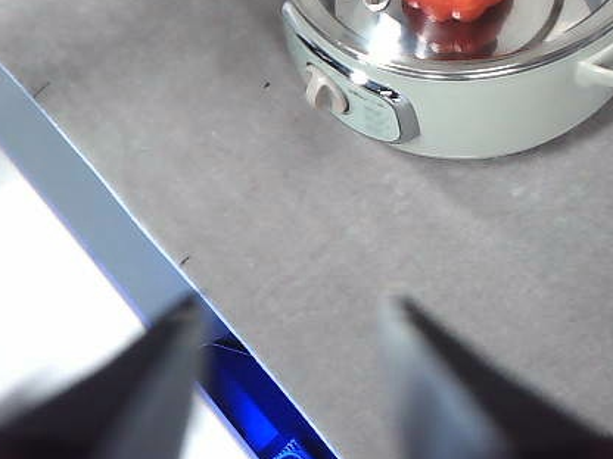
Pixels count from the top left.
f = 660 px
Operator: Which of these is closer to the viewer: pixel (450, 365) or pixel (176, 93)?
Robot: pixel (450, 365)
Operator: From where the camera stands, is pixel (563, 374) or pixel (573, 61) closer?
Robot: pixel (573, 61)
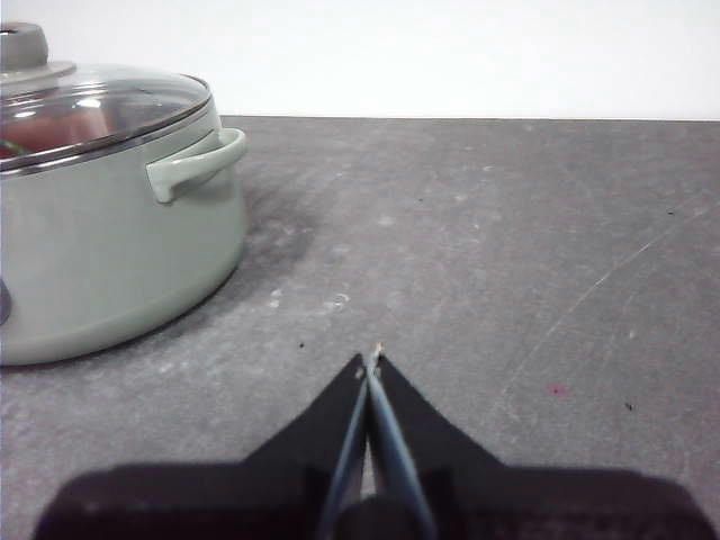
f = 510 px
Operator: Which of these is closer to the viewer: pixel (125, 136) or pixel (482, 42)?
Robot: pixel (125, 136)
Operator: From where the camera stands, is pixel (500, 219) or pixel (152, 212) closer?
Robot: pixel (152, 212)
